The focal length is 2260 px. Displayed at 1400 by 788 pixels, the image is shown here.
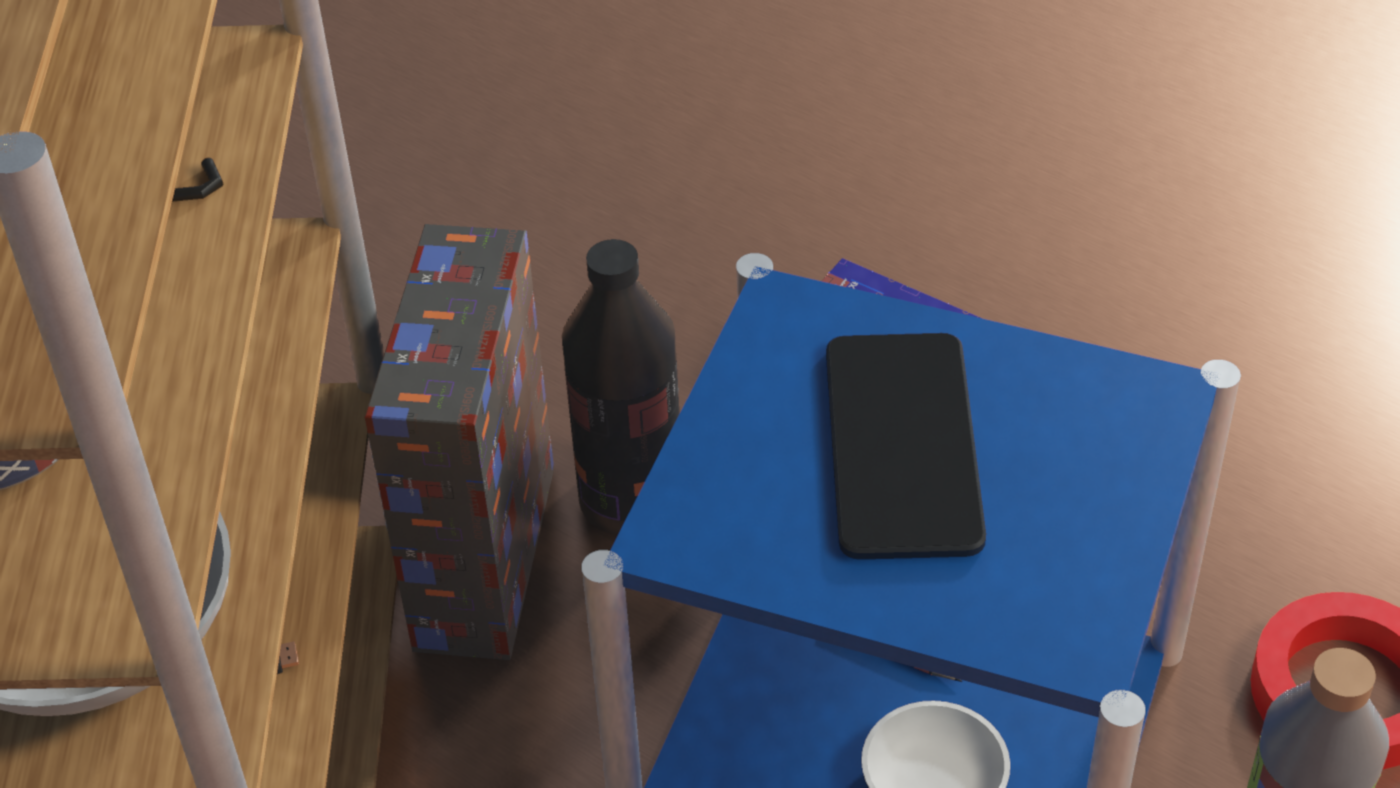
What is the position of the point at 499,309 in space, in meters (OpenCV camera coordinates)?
(-0.113, -0.048, 1.273)

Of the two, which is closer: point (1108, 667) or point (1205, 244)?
point (1108, 667)

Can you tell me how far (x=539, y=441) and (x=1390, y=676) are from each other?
1.746ft

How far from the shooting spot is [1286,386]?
150.2cm

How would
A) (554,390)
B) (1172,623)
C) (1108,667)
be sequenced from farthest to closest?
(554,390), (1172,623), (1108,667)

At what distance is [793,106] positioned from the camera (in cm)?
171.6

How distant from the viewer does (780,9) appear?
1.799 m

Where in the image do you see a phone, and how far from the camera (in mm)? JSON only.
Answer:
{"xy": [903, 447], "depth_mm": 1140}

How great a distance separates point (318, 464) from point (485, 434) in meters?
0.115

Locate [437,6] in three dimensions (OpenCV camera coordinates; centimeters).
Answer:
(-21.1, -31.1, 181.6)

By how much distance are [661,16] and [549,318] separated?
0.346 metres

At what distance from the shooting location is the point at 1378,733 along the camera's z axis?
1.152 metres

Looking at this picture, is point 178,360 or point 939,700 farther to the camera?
point 939,700

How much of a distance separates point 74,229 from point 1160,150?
100.8 cm

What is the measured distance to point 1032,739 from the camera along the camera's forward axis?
1302 mm

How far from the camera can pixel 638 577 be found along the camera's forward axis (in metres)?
1.100

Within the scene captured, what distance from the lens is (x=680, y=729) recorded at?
1.314 metres

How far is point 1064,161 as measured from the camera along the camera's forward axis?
1.664 meters
